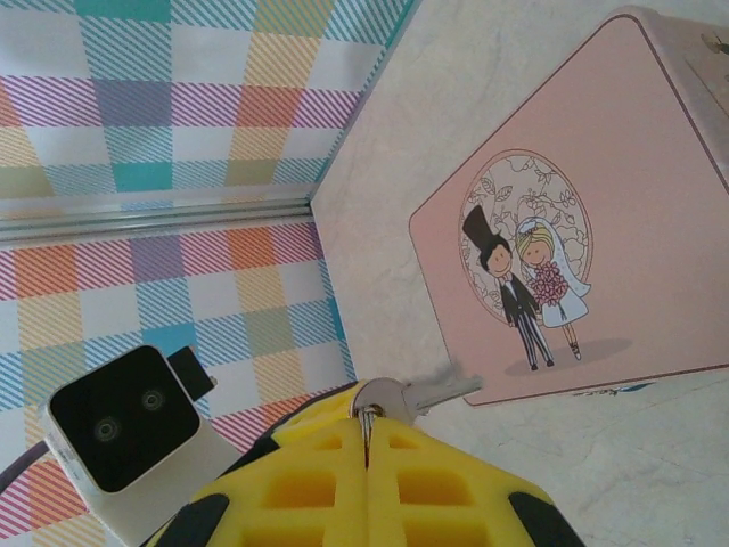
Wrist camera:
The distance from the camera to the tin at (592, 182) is 24 cm.
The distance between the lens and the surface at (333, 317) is 91 cm.
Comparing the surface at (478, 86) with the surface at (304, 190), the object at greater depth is the surface at (304, 190).
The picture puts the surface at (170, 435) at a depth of 17 cm.
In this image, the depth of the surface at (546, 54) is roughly 36 cm.
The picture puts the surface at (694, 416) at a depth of 29 cm.
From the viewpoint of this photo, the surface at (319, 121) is 71 cm away.
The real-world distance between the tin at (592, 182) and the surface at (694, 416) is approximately 18 cm.
